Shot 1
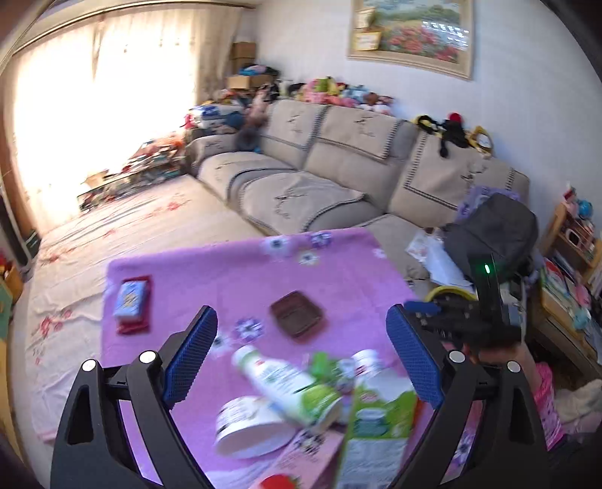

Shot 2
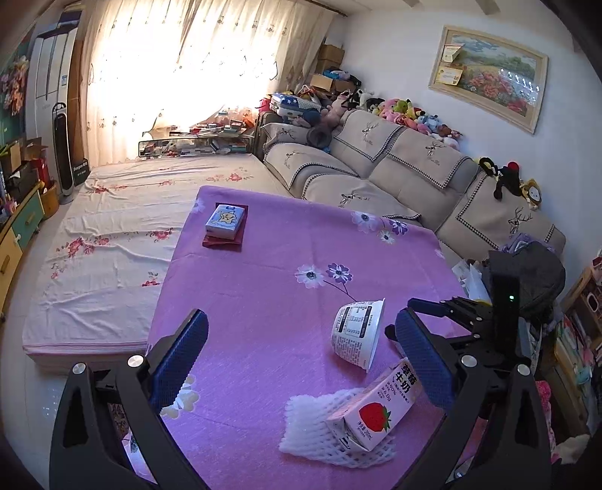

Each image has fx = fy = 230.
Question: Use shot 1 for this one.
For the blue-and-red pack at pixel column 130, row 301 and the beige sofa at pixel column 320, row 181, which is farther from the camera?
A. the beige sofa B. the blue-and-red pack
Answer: A

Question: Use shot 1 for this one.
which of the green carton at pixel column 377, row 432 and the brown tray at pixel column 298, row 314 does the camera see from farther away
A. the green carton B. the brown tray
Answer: B

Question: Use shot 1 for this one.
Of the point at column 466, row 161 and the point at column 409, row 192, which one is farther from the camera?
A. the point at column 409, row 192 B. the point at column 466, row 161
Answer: A

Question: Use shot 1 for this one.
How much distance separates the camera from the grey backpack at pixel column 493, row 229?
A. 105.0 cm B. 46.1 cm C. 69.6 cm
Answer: C

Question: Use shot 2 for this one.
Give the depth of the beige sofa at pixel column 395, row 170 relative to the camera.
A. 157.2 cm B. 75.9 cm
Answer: A

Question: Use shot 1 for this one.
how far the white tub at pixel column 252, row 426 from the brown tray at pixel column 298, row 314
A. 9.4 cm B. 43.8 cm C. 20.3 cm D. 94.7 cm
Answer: C

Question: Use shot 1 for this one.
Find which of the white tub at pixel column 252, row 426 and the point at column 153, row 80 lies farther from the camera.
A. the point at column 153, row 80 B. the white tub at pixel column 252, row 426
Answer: A

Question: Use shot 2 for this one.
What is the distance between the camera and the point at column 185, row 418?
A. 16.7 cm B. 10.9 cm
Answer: A

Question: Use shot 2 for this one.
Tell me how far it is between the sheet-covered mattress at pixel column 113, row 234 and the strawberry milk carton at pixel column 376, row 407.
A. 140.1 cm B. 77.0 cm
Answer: A

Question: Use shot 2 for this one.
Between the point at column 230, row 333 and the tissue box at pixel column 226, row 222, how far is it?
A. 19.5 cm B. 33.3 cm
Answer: A

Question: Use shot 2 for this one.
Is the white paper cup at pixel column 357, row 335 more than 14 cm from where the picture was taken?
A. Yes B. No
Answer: A

